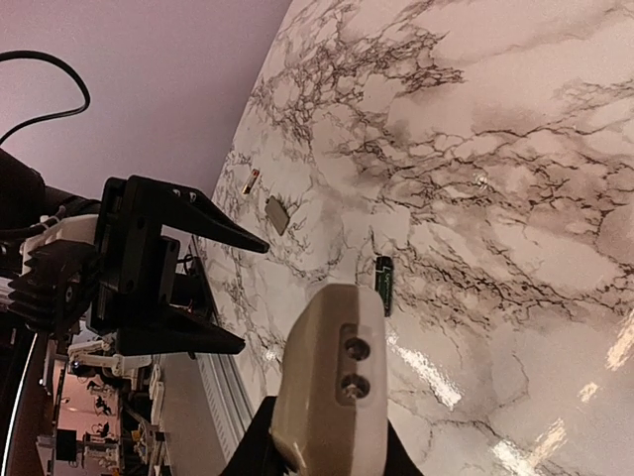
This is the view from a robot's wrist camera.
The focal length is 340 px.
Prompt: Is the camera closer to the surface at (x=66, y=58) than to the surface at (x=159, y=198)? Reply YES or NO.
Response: NO.

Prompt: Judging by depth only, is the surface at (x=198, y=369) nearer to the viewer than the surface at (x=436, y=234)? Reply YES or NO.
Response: NO.

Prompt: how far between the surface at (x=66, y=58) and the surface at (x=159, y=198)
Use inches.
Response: Roughly 25.9 inches.

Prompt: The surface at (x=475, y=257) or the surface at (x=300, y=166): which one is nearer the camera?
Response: The surface at (x=475, y=257).

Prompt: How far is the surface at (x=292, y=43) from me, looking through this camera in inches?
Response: Roughly 20.8 inches.

